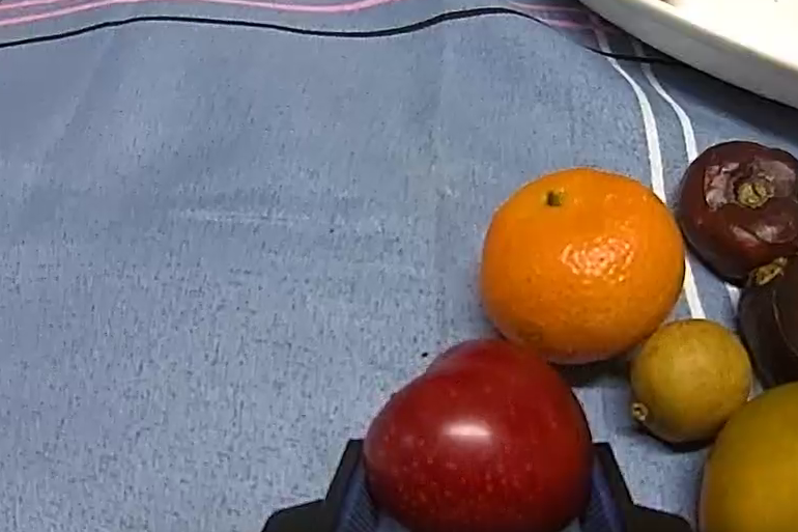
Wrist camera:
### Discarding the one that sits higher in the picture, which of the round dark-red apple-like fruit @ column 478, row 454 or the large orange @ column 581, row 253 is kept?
The round dark-red apple-like fruit.

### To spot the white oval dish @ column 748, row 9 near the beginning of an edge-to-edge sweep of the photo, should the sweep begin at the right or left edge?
Right.

